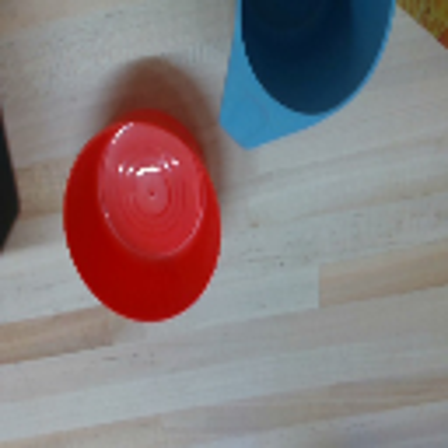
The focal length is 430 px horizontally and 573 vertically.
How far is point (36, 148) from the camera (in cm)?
35.5
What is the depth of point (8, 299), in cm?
40.2
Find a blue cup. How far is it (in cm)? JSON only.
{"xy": [295, 64], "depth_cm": 28.5}
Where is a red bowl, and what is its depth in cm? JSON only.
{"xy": [141, 222], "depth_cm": 37.0}
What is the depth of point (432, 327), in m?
0.41
